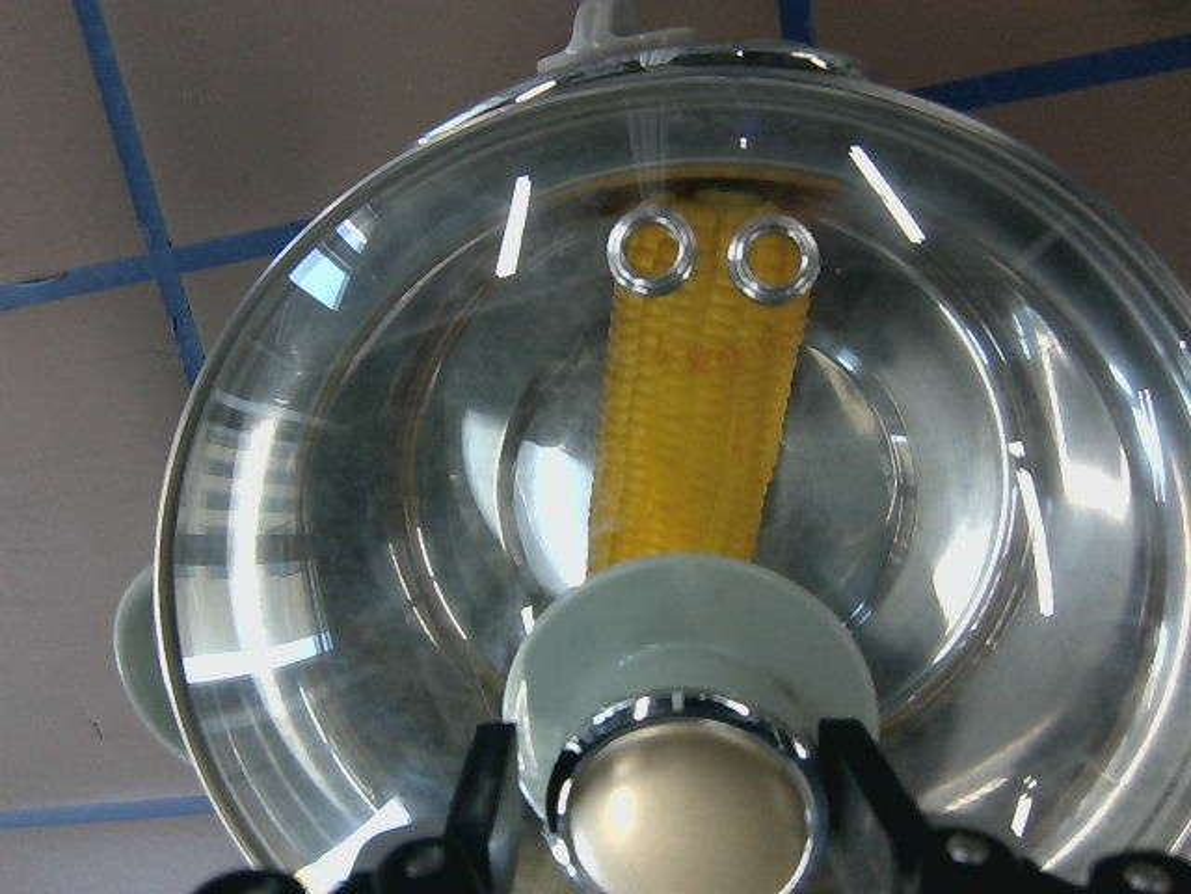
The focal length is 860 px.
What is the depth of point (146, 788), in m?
0.40
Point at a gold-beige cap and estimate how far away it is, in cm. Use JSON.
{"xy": [693, 809], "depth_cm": 12.8}
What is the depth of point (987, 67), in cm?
27.2
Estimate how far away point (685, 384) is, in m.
0.22
